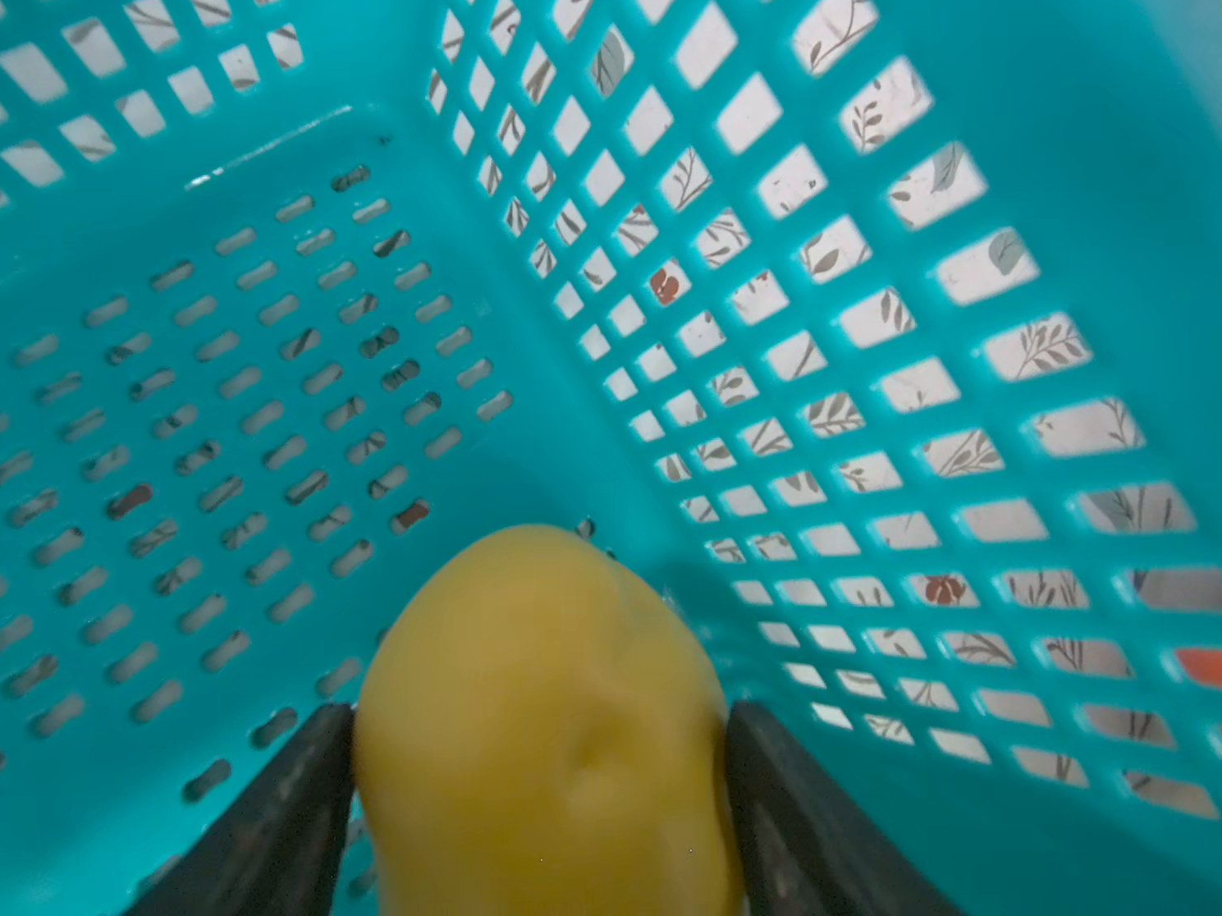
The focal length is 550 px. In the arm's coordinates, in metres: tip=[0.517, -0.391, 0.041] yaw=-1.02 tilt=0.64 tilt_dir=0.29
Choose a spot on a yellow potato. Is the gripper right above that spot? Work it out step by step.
Yellow potato: pixel (531, 613)
Where the gripper would land: (535, 736)
Gap right in the picture ≈ -0.004 m
Gap up in the picture ≈ 0.022 m
Picture right, in the arm's axes = (cos(yaw), sin(yaw)) = (cos(-1.02), sin(-1.02)) = (0.523, -0.852)
Picture up, in the arm's axes = (-sin(yaw), cos(yaw)) = (0.852, 0.523)
Move = gap right × picture right + gap up × picture up = -0.004 × (0.523, -0.852) + 0.022 × (0.852, 0.523) = (0.017, 0.015) m
Goal = tip + move = (0.517, -0.391) + (0.017, 0.015) = (0.534, -0.376) m
Distance to move = √(0.017² + 0.015²) = 0.023 m
Lined up (within 0.02 m)? 0.023 ≥ 0.02, so no
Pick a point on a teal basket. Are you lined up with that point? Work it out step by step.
Teal basket: pixel (1077, 186)
Where the gripper would land: (535, 736)
Gap right in the picture ≈ 0.044 m
Gap up in the picture ≈ 0.066 m
Picture right, in the arm's axes = (cos(yaw), sin(yaw)) = (cos(-1.02), sin(-1.02)) = (0.523, -0.852)
Picture up, in the arm's axes = (-sin(yaw), cos(yaw)) = (0.852, 0.523)
Move = gap right × picture right + gap up × picture up = 0.044 × (0.523, -0.852) + 0.066 × (0.852, 0.523) = (0.079, -0.003) m
Goal = tip + move = (0.517, -0.391) + (0.079, -0.003) = (0.596, -0.394) m
Distance to move = √(0.079² + (-0.003)²) = 0.079 m
Lined up (within 0.02 m)? 0.079 ≥ 0.02, so no
